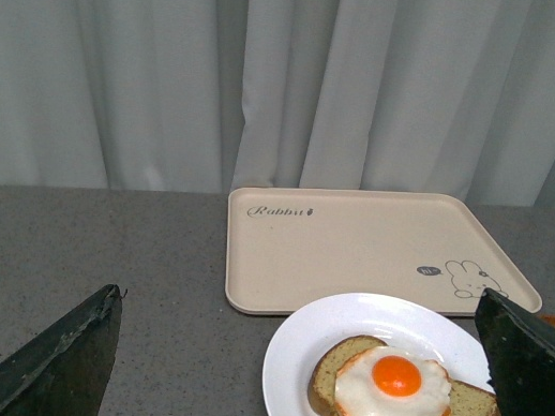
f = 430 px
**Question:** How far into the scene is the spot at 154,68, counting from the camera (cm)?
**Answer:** approx. 58.8 cm

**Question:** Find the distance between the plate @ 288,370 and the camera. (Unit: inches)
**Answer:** approx. 15.0 in

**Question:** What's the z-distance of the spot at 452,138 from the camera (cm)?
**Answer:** approx. 68.0 cm

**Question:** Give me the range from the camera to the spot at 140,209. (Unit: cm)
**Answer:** approx. 63.5 cm

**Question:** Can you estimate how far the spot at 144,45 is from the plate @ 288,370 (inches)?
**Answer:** approx. 17.7 in

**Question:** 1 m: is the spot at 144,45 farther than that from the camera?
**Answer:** no

